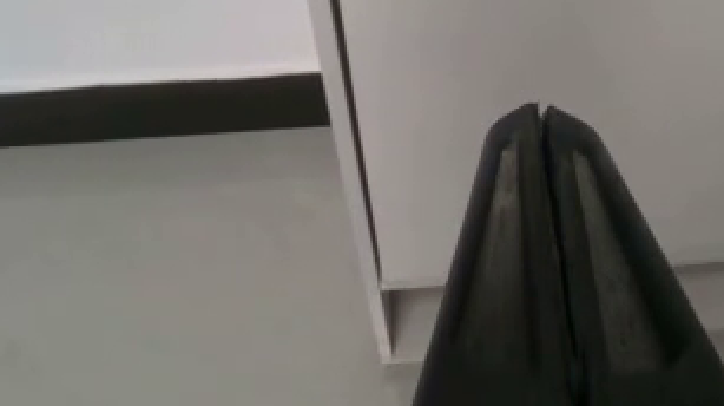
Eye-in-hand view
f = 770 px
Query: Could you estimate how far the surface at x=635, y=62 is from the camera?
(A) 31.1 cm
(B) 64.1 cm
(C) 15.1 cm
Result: (A) 31.1 cm
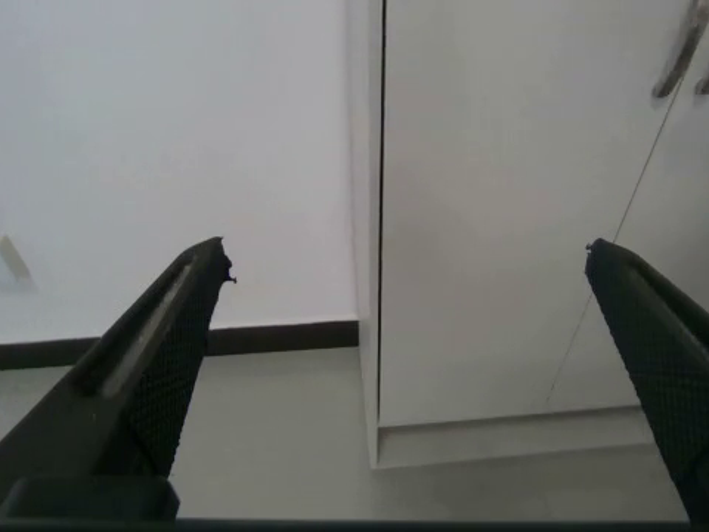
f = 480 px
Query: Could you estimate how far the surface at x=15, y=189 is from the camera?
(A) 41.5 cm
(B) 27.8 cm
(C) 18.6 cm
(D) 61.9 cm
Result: (D) 61.9 cm
